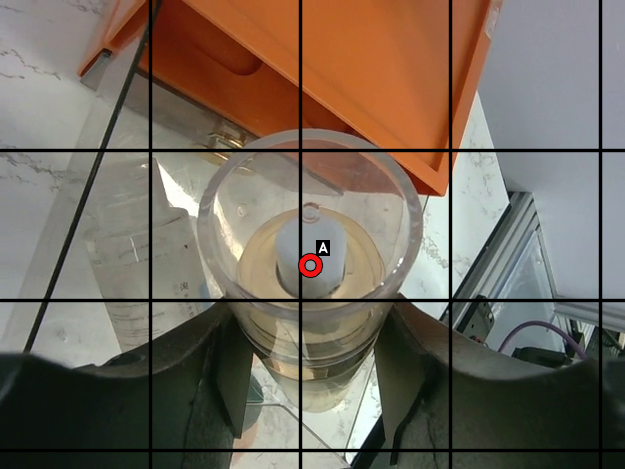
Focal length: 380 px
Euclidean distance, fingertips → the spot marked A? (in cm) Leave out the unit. 6.0
